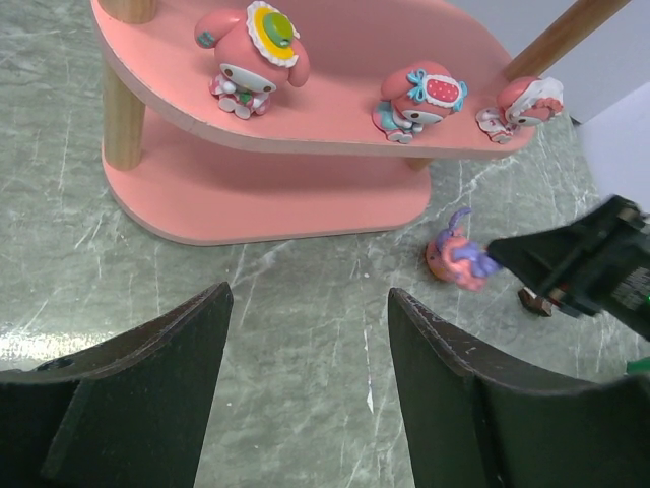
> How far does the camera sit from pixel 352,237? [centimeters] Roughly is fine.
About 49 centimeters from the camera.
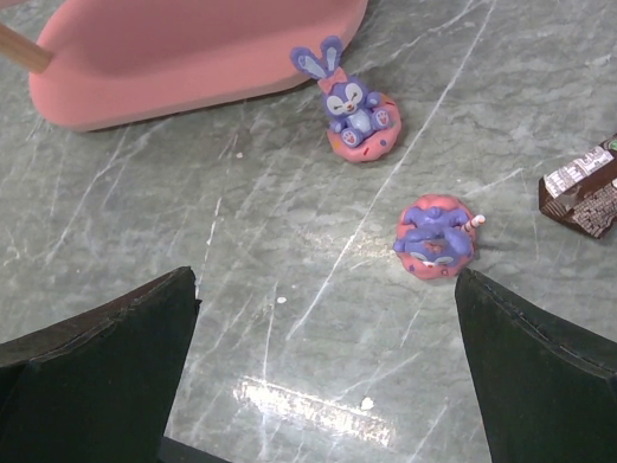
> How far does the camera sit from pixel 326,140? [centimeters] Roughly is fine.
About 41 centimeters from the camera.
